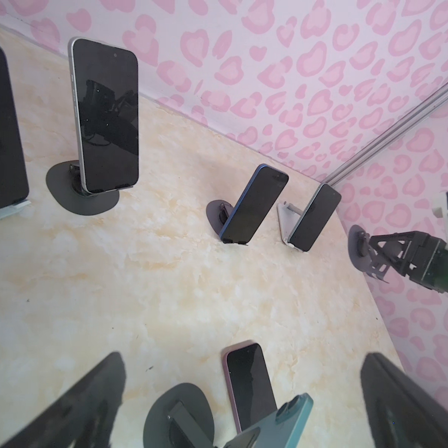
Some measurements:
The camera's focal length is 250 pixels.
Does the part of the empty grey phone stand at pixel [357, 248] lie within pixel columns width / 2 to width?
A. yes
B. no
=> A
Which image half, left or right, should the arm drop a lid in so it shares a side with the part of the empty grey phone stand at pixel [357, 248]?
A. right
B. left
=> A
